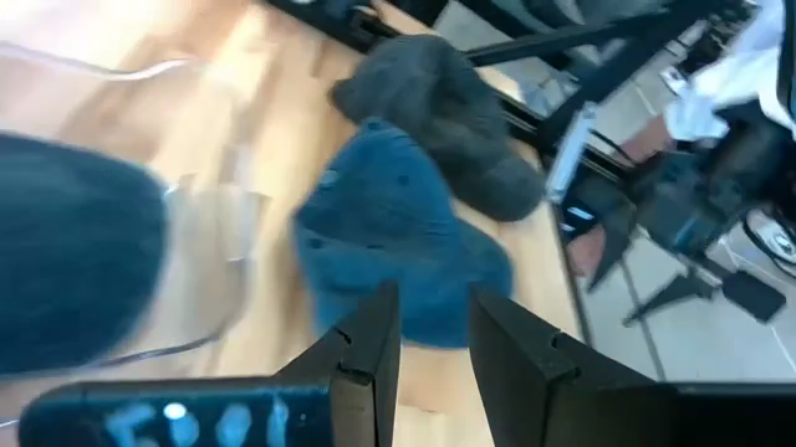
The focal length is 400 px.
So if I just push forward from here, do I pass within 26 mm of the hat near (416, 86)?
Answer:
Nope
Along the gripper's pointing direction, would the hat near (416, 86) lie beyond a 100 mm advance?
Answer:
Yep
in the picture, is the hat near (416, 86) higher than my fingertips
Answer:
Yep
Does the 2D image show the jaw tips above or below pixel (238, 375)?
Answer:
Above
